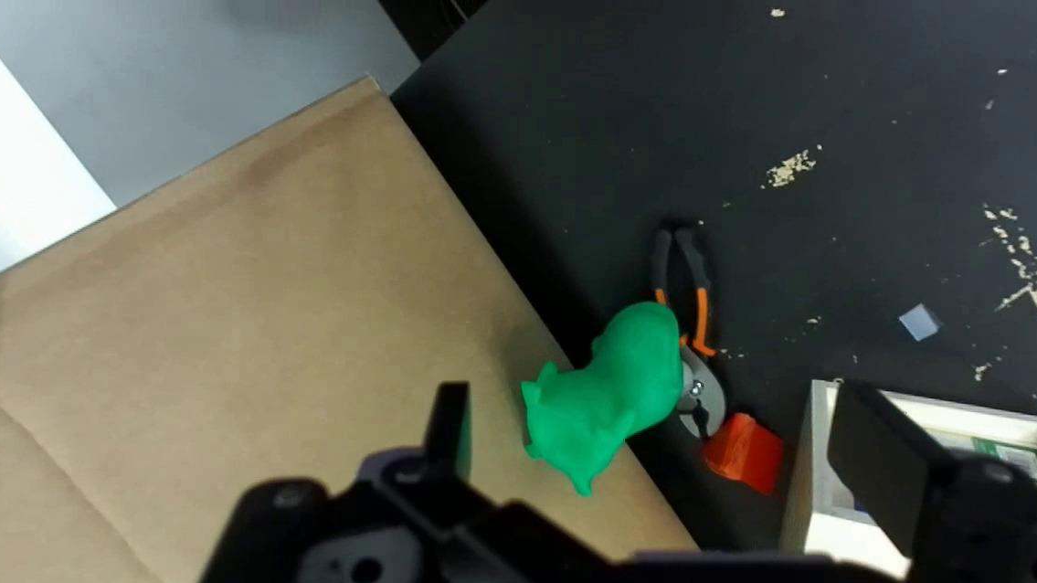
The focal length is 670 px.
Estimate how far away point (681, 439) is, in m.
0.52
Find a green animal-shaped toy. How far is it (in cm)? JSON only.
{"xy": [612, 398], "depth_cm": 42.6}
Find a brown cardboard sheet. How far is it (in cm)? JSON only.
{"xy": [298, 274], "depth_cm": 38.9}
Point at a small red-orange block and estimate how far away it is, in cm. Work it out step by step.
Location: (745, 452)
Endpoints: (716, 433), (779, 477)
Span in pixels = √((779 − 716)² + (477 − 433)²) = 77 px
Physical span ≈ 5.7 cm
Distance from the camera = focal length × physical span ÷ span in pixels = 670 × 5.7 ÷ 77 = 49.6 cm
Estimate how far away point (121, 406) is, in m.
0.33
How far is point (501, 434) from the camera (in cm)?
44.9
